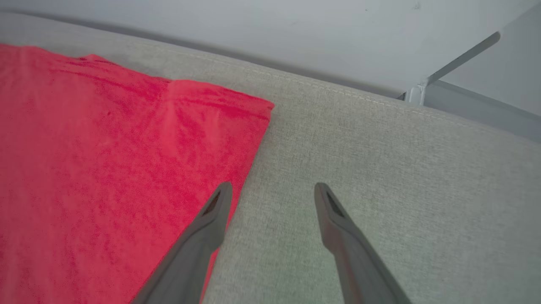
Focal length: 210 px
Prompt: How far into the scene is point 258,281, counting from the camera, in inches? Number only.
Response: 6.2

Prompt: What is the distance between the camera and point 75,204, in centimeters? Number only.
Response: 16.7

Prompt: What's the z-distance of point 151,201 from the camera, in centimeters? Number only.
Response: 16.9

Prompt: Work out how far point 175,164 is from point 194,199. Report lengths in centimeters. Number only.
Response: 3.6

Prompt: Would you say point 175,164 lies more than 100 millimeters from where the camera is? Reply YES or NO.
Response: YES

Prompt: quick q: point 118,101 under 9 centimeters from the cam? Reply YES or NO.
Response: NO

